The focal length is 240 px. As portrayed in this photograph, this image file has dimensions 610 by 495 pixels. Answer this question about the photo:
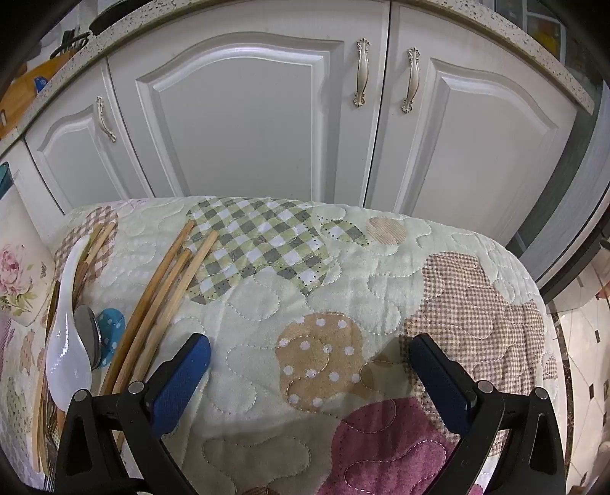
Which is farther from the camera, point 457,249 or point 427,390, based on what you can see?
point 457,249

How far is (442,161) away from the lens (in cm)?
33.0

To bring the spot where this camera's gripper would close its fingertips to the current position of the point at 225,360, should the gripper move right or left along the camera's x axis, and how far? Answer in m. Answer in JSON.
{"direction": "left", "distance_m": 0.041}

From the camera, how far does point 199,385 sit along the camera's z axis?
0.315 ft

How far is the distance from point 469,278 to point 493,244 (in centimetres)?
5.9

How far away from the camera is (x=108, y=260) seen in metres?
0.142

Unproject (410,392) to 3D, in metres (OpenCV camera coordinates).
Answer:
(0.049, 0.058, 0.093)

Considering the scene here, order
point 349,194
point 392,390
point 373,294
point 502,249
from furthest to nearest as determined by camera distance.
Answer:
point 349,194 → point 502,249 → point 373,294 → point 392,390

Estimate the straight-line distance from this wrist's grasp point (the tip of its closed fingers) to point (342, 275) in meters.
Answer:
0.038

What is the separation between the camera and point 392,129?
29.9 cm

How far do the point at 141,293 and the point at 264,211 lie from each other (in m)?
0.103

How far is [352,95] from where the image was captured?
260 millimetres

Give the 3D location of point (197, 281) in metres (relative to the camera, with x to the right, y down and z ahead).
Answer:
(-0.066, 0.007, 0.130)

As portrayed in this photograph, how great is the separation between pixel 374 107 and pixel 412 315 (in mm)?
308

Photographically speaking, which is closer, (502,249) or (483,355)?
(483,355)

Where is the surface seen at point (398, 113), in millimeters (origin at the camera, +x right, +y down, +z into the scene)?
(135, -235, 274)

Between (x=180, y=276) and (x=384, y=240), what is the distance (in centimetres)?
13.2

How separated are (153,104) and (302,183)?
1.021ft

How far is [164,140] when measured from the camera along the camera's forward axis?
12.35 inches

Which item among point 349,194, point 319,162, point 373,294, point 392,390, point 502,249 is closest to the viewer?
point 392,390

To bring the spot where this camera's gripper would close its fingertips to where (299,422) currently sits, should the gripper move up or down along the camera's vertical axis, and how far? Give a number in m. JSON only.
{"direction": "down", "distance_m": 0.031}

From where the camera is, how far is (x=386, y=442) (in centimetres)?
8.1

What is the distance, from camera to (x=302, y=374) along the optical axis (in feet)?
0.332

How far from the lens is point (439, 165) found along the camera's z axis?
0.338m

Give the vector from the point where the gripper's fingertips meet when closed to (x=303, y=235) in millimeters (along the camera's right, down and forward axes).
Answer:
(-4, -58, 18)

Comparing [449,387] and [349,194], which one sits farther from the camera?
[349,194]

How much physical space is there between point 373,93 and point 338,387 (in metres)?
0.349
